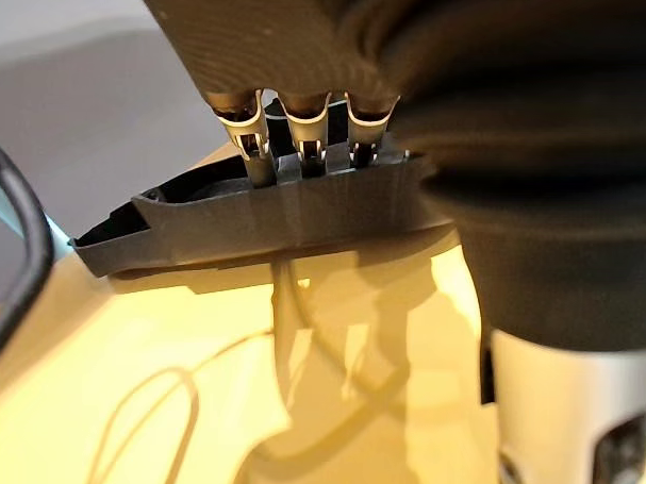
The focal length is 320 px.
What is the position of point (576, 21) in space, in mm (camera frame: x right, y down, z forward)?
(31, -27, 39)

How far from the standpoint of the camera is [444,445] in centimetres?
8.5

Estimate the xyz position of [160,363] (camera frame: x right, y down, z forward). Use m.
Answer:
(-0.078, 0.058, 0.156)

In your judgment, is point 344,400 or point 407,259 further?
point 407,259

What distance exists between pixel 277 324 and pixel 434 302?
0.07 metres

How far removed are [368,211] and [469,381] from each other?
0.08 meters

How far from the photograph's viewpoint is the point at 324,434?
99mm

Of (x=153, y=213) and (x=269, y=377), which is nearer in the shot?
(x=269, y=377)

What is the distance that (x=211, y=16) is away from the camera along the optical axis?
0.218 feet

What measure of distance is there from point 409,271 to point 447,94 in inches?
3.84

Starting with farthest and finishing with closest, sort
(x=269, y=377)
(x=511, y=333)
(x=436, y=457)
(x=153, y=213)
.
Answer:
(x=153, y=213) → (x=269, y=377) → (x=436, y=457) → (x=511, y=333)

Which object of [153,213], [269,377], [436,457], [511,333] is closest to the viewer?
[511,333]

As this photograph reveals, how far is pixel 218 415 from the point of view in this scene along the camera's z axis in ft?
0.39

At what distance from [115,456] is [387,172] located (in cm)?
15.2

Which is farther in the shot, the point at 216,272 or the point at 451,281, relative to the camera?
the point at 216,272

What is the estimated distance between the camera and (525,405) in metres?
0.06

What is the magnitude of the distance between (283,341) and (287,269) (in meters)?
0.05

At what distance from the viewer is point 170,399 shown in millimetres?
135

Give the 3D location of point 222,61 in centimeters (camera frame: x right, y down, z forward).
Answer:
(-2.4, -4.3, 7.8)

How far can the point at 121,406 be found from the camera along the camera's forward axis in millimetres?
142

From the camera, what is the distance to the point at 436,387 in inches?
3.83

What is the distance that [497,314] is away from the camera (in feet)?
0.20

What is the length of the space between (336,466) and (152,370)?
10.6 centimetres
